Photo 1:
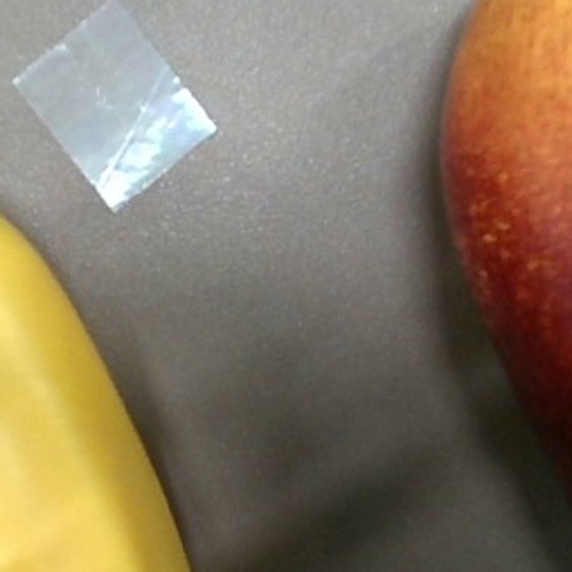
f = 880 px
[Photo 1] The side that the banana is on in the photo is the left.
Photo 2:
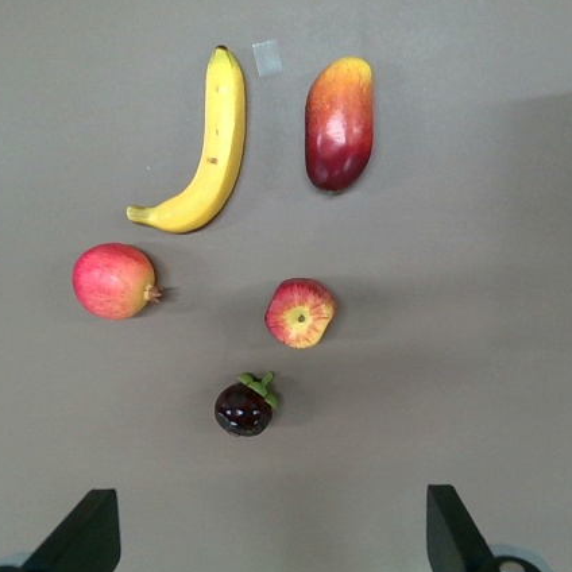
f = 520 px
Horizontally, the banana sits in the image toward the left.
